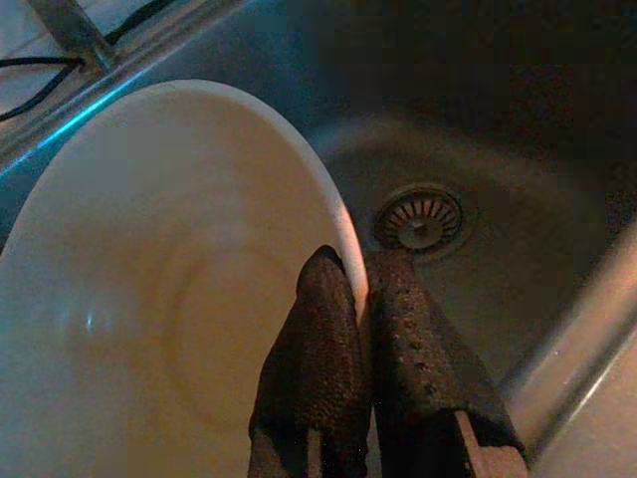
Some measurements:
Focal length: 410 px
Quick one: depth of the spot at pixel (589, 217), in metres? About 0.325 metres
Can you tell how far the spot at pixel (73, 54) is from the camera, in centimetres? About 32.1 centimetres
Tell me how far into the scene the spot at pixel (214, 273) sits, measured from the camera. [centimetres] About 15.8 centimetres
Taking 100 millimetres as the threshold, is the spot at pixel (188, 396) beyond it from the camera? Yes
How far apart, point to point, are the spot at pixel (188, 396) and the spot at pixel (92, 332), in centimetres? About 4.6 centimetres
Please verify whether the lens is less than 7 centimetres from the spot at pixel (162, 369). No
